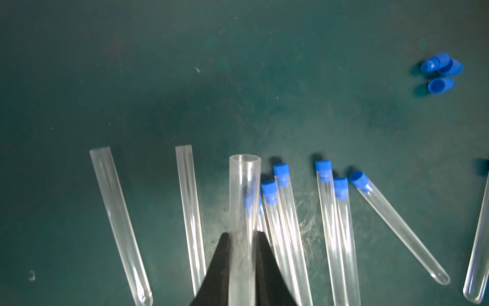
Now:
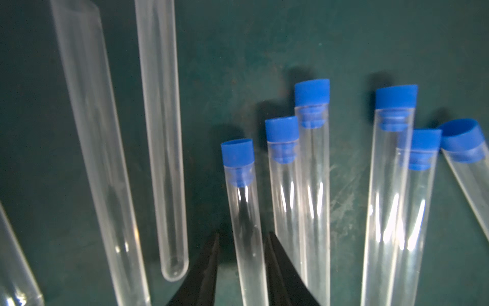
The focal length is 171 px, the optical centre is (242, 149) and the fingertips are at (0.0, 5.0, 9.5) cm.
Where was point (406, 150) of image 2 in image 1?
[333, 190]
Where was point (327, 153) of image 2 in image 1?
[293, 198]
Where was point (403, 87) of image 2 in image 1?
[324, 162]
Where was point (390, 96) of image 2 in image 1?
[320, 166]
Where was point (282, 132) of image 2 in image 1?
[269, 190]
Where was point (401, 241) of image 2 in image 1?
[343, 240]
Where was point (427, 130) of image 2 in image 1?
[340, 180]
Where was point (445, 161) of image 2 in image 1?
[359, 192]
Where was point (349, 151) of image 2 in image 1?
[308, 192]
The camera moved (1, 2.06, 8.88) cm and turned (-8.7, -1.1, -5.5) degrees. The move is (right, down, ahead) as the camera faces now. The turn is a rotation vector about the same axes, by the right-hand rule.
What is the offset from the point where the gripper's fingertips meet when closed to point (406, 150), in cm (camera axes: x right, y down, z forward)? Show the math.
Same point in image 1: (333, 190)
Lens distortion: small
With the camera's turn undone = (333, 190) rotated by (8.7, 1.1, 5.5) degrees = (332, 172)
Shift in x = 332 - 406 = -74 px
Pixels from centre = 332 - 242 = 90 px
Depth = (focal length × move right - pixels from centre × move ahead) / shift = (171 × 1 - 90 × 8.88) / (-74) = (171 - 799.2) / (-74) = -628.2 / (-74) = 8.5 cm
Right of the camera = (x - centre x) × depth / focal length = (406 - 242) × 8.5 / 171 = 8.2 cm
Down from the camera = (y - centre y) × depth / focal length = (150 - 149) × 8.5 / 171 = 0.0 cm
Offset = (right, down, depth) - fingertips = (8.2, 0.0, 8.5) - (0.0, 5.0, 9.5) = (8.2, -5.0, -1.0) cm
Would the fingertips close on that exact spot? no
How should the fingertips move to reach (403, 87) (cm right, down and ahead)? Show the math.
Same point in image 1: (324, 162)
Lens distortion: small
With the camera's turn undone = (324, 162) rotated by (8.7, 1.1, 5.5) degrees = (327, 144)
Shift in x = 327 - 403 = -76 px
Pixels from centre = 327 - 242 = 85 px
Depth = (focal length × move right - pixels from centre × move ahead) / shift = (171 × 1 - 85 × 8.88) / (-76) = (171 - 754.8) / (-76) = -583.8 / (-76) = 7.7 cm
Right of the camera ≈ 7.2 cm
Down from the camera ≈ -2.6 cm
Offset = (right, down, depth) - fingertips = (7.2, -2.6, 7.7) - (0.0, 5.0, 9.5) = (7.2, -7.6, -1.8) cm
Would the fingertips close on that exact spot? no
